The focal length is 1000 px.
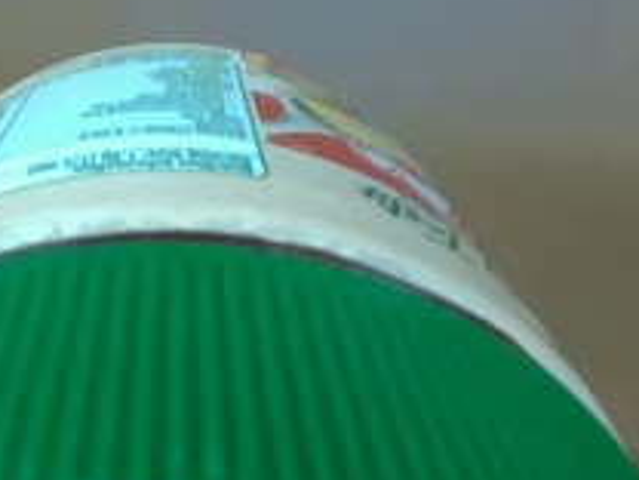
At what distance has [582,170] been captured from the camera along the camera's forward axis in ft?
0.730

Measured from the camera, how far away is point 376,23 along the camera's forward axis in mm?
198

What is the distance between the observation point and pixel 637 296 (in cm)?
25.2

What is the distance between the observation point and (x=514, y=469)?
70 millimetres

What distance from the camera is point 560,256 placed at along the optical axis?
24.4 cm

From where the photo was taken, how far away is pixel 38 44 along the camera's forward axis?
209 millimetres

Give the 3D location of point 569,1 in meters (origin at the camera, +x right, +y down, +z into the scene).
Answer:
(0.046, -0.045, 0.191)

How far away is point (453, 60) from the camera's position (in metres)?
0.203

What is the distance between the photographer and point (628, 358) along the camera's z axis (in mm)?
269

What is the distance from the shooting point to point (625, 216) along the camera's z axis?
23.2 cm
